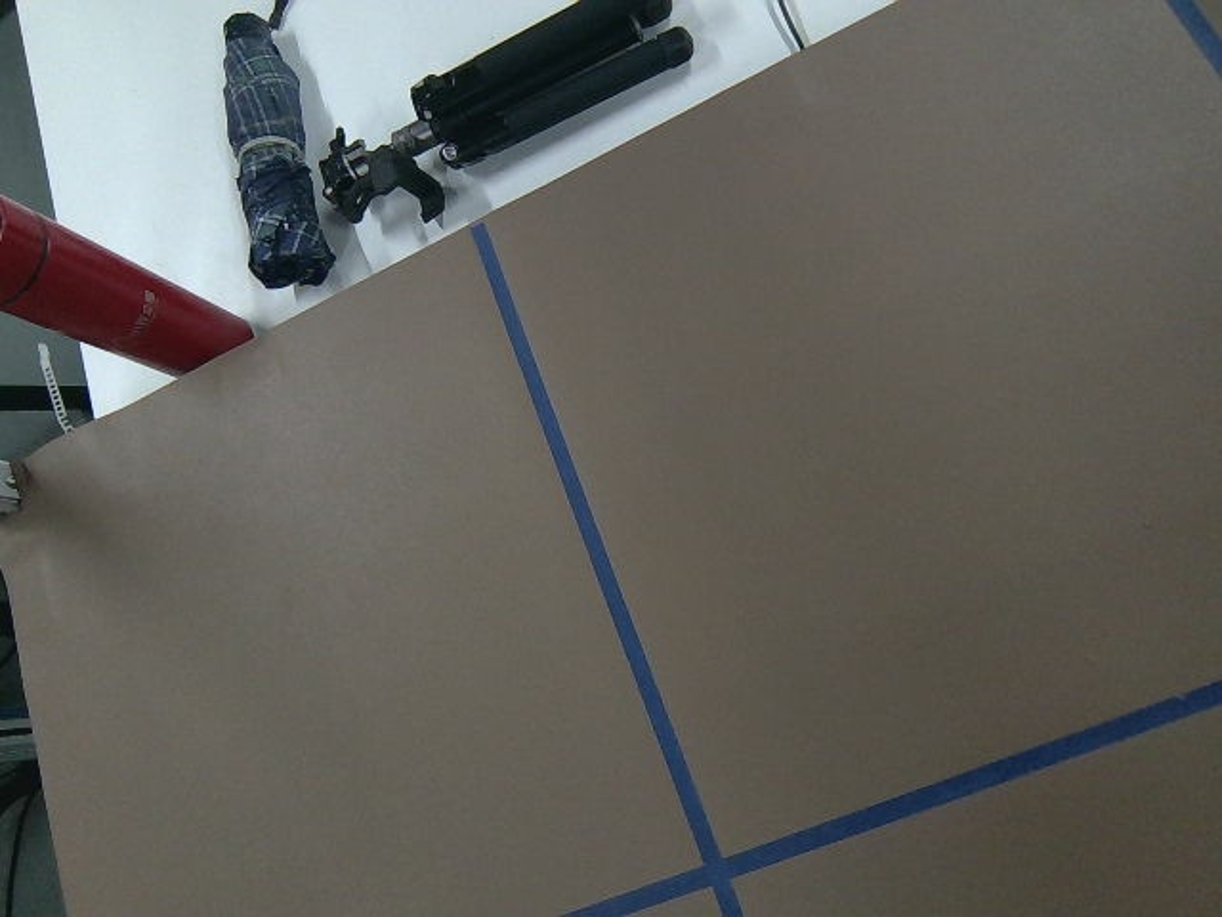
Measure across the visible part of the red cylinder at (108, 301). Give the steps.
Actual size ≈ 5.9 cm
Edge pixels: (88, 343), (128, 263)
Size in the image = sqrt((128 - 88)^2 + (343 - 263)^2) = 89 px
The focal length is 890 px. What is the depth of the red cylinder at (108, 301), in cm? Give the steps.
Distance = focal length * actual size / size in the image = 890 * 5.9 / 89 = 59.0 cm
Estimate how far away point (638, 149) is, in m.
0.540
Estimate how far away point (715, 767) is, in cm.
46.1
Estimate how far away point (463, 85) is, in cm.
63.6
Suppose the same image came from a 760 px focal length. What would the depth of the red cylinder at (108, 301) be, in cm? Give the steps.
Distance = focal length * actual size / size in the image = 760 * 5.9 / 89 = 50.4 cm
